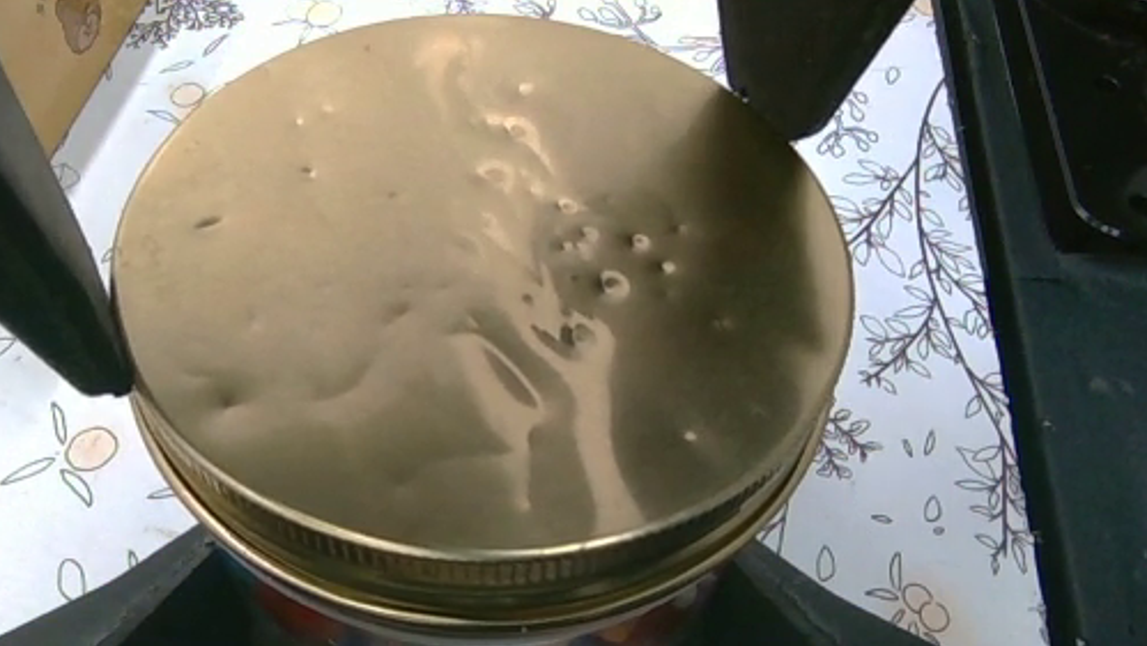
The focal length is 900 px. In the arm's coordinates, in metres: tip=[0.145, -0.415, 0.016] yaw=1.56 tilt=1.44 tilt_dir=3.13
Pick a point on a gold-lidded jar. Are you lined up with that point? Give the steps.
Gold-lidded jar: pixel (486, 295)
Where the gripper would land if lowered straight down: (476, 538)
Error right in the image ≈ 0.000 m
Error up in the image ≈ -0.002 m
Image right, in the arm's axes = (cos(yaw), sin(yaw)) = (cos(1.56), sin(1.56)) = (0.011, 1.000)
Image up, in the arm's axes = (-sin(yaw), cos(yaw)) = (-1.000, 0.011)
Move = error right × image right + error up × image up = 0.000 × (0.011, 1.000) + (-0.002) × (-1.000, 0.011) = (0.002, 0.000) m
New position = tip + move = (0.145, -0.415) + (0.002, 0.000) = (0.147, -0.415) m
Distance to move = √(0.002² + 0.000²) = 0.002 m
Lined up (within 0.02 m)? 0.002 < 0.02, so yes
